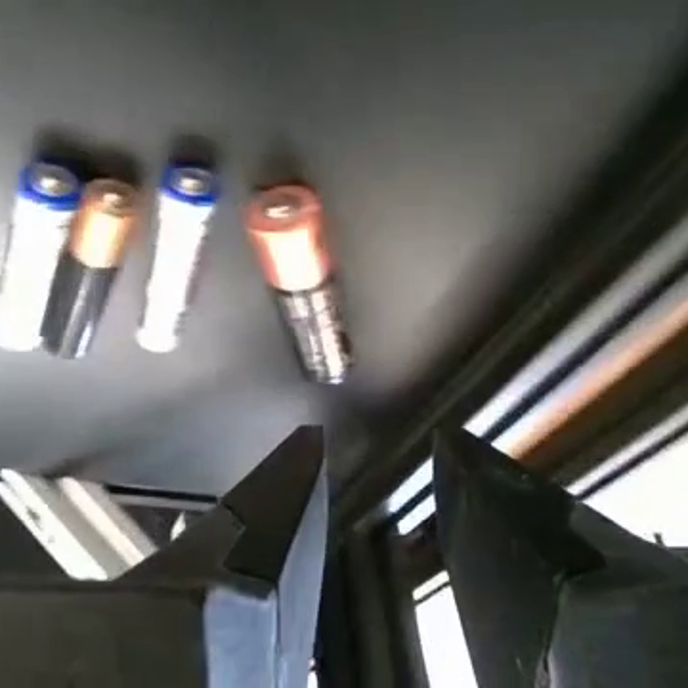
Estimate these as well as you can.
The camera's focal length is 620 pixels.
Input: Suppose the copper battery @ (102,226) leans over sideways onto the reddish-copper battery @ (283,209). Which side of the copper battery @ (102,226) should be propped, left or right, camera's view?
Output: Right
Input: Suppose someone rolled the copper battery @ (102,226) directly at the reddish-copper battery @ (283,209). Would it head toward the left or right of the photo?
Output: Right
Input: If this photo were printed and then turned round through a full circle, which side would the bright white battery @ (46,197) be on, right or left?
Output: Left
